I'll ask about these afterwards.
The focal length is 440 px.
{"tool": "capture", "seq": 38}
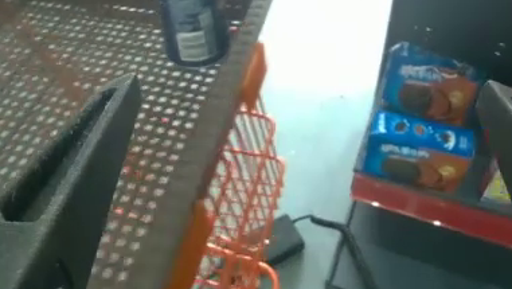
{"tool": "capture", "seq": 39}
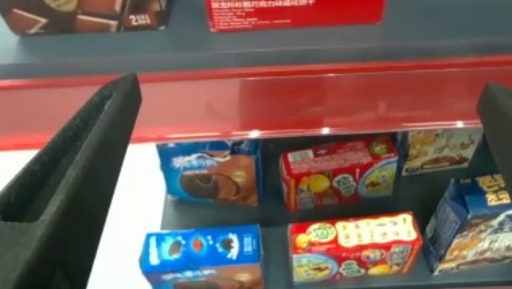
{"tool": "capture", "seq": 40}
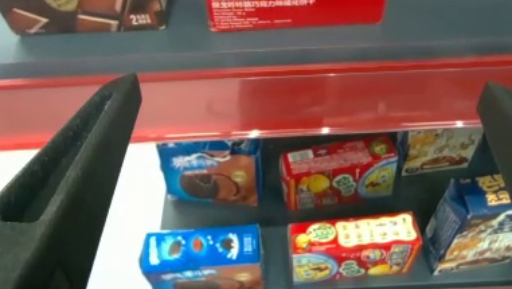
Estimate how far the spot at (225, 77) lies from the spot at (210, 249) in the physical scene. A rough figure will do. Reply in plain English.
Roughly 307 millimeters.

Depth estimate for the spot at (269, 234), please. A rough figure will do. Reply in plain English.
It's 551 millimeters away.

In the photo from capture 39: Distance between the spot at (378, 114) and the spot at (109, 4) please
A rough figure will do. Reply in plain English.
Roughly 141 millimeters.

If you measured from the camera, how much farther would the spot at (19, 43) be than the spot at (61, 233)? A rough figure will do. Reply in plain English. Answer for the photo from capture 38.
Looks like 392 millimeters.

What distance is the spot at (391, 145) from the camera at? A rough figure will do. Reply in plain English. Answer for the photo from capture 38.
Somewhere near 557 millimeters.

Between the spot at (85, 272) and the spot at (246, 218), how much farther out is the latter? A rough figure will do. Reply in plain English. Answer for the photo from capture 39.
471 millimeters more distance.

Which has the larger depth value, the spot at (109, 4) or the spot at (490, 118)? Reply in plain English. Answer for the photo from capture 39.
The spot at (109, 4) is further away.

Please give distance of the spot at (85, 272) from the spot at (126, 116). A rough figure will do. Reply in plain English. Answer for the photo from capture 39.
Around 40 millimeters, point to point.

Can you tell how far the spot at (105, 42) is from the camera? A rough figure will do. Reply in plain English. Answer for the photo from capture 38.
468 millimeters, roughly.

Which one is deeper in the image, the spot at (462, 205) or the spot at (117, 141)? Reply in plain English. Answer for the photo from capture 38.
I think the spot at (462, 205).

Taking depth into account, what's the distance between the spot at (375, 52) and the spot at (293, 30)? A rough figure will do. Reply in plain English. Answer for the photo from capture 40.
~41 millimeters

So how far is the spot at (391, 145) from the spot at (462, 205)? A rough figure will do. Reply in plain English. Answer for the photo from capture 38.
About 121 millimeters, straight-line.

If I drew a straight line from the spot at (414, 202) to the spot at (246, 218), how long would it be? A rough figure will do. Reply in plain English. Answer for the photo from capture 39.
About 216 millimeters, straight-line.

